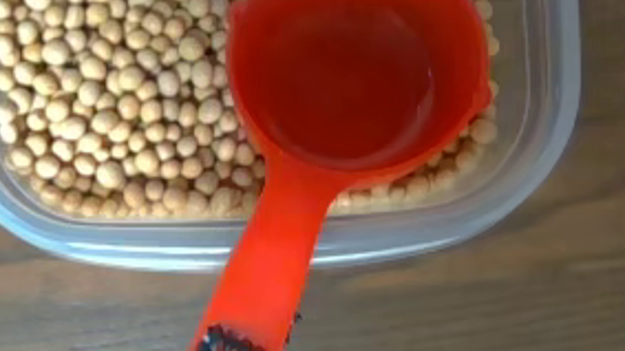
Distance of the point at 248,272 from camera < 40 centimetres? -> Yep.
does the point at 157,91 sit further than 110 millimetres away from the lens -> Yep.
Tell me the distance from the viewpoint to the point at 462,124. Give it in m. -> ~0.188 metres.
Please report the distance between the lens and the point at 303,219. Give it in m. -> ~0.175 metres.
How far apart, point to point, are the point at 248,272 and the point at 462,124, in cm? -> ~6.5 centimetres.
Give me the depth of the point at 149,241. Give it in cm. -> ~17.9 centimetres.
